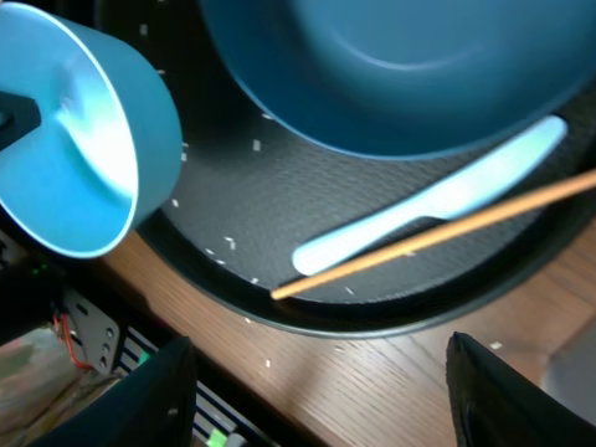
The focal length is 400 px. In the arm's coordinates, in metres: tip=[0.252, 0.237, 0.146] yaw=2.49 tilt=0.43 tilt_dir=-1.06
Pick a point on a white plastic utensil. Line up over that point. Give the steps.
White plastic utensil: pixel (428, 204)
Going straight down, the gripper lands at: (428, 220)
Offset right in the picture ≈ 0.000 m
Offset up in the picture ≈ 0.010 m
Picture right, in the arm's axes = (cos(yaw), sin(yaw)) = (cos(2.49), sin(2.49)) = (-0.795, 0.606)
Picture up, in the arm's axes = (-sin(yaw), cos(yaw)) = (-0.606, -0.795)
Move = offset right × picture right + offset up × picture up = 0.000 × (-0.795, 0.606) + 0.010 × (-0.606, -0.795) = (-0.006, -0.008) m
New position = tip + move = (0.252, 0.237) + (-0.006, -0.008) = (0.246, 0.229) m
Length of the move = √((-0.006)² + (-0.008)²) = 0.010 m
Lined up before moving (within 0.02 m)? 0.010 < 0.02, so yes
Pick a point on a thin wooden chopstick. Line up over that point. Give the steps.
Thin wooden chopstick: pixel (491, 212)
Going straight down, the gripper lands at: (428, 220)
Offset right in the picture ≈ 0.033 m
Offset up in the picture ≈ 0.011 m
Picture right, in the arm's axes = (cos(yaw), sin(yaw)) = (cos(2.49), sin(2.49)) = (-0.795, 0.606)
Picture up, in the arm's axes = (-sin(yaw), cos(yaw)) = (-0.606, -0.795)
Move = offset right × picture right + offset up × picture up = 0.033 × (-0.795, 0.606) + 0.011 × (-0.606, -0.795) = (-0.033, 0.011) m
New position = tip + move = (0.252, 0.237) + (-0.033, 0.011) = (0.219, 0.248) m
Length of the move = √((-0.033)² + 0.011²) = 0.035 m
Lined up before moving (within 0.02 m)? 0.035 ≥ 0.02, so no
